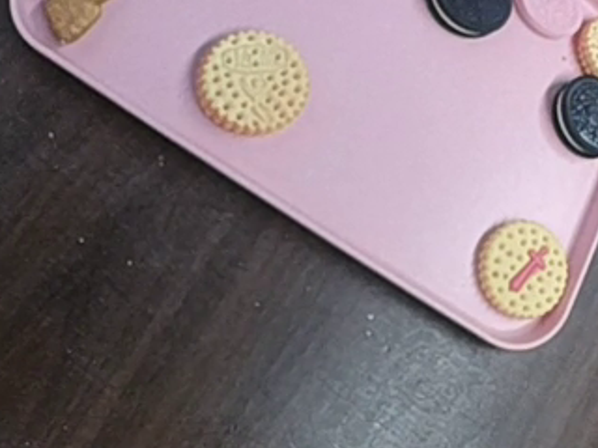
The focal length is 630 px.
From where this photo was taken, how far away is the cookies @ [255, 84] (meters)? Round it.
around 0.27 m
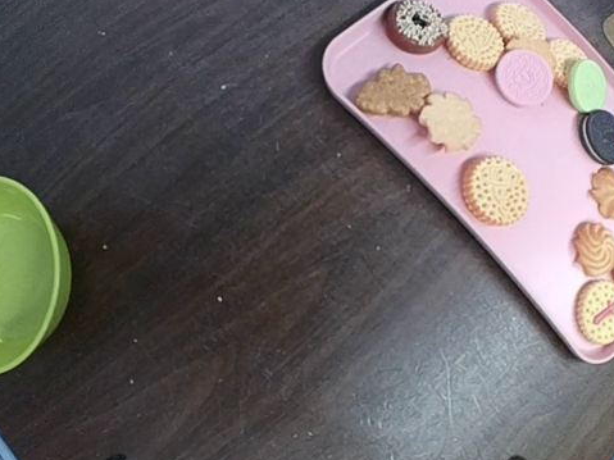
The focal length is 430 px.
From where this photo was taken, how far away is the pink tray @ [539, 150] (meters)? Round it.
around 0.29 m
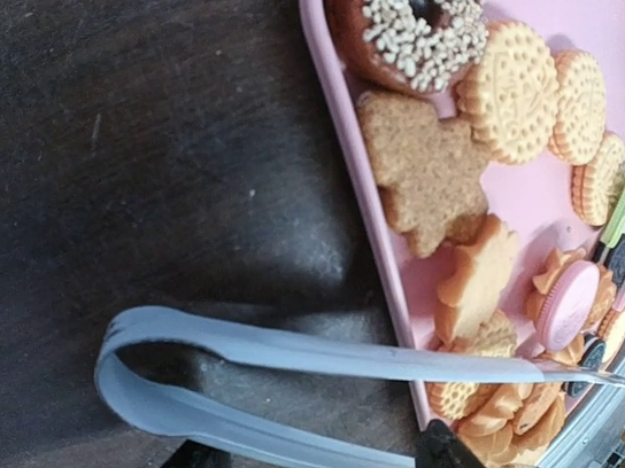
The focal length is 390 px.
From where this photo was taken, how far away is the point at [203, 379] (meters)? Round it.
around 0.10 m
